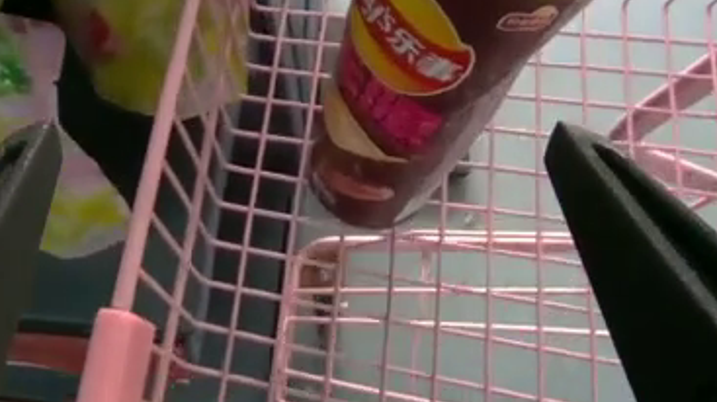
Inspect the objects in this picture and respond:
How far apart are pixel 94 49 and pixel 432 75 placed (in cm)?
29.7

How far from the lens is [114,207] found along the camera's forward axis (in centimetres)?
37.7

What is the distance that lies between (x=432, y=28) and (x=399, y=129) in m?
0.054

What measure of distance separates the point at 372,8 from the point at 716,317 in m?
0.146

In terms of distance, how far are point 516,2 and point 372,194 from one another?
13.1cm

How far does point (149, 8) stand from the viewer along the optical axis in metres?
0.383

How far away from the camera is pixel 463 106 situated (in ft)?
0.728

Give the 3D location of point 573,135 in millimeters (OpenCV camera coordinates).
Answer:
(37, -12, 122)

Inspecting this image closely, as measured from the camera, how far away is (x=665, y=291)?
0.093 metres

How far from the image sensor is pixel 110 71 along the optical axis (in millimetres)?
428

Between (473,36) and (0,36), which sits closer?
(473,36)

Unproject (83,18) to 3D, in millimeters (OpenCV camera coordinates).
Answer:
(-178, -119, 397)

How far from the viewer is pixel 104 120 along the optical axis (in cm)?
46.0

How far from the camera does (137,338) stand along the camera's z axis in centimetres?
20.6

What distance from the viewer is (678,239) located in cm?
10.0

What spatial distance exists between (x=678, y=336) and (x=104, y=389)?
0.163 m

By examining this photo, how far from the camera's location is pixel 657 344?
0.317 ft

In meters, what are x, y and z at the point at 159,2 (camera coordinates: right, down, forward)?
(-0.121, -0.121, 0.379)

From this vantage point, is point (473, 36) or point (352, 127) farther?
point (352, 127)
